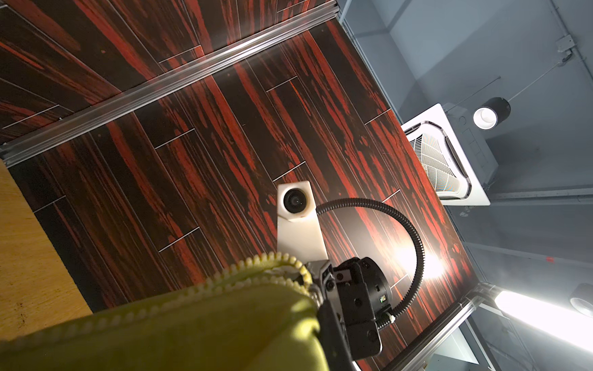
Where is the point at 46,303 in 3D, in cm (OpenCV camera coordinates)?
(-46.5, 20.5, 46.7)

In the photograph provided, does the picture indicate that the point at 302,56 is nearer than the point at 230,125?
No

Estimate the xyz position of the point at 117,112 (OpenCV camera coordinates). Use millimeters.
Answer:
(-459, -176, 626)

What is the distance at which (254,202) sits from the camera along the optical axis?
654 millimetres

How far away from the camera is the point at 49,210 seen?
59.5cm

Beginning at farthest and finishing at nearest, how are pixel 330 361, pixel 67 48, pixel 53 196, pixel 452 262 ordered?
pixel 452 262 > pixel 53 196 > pixel 67 48 > pixel 330 361

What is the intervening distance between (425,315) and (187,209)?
0.781 metres

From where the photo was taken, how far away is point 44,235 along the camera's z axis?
1.758ft

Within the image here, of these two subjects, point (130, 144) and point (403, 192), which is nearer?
point (130, 144)

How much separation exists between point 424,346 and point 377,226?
36.7 cm

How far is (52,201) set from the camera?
59.8cm

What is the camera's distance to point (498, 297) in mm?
664

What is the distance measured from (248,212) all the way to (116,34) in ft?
1.451

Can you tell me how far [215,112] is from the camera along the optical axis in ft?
2.181

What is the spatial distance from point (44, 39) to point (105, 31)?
0.084 metres

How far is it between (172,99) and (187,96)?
38 millimetres

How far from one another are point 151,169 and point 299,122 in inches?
16.48

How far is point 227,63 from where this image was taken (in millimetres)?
675

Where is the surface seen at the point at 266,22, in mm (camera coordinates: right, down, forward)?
(-81, -430, 652)

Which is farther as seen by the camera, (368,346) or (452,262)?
(452,262)

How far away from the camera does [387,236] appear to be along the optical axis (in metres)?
0.698

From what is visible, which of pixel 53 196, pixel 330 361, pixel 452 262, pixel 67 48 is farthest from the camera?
pixel 452 262

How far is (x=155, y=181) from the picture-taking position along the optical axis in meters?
0.628
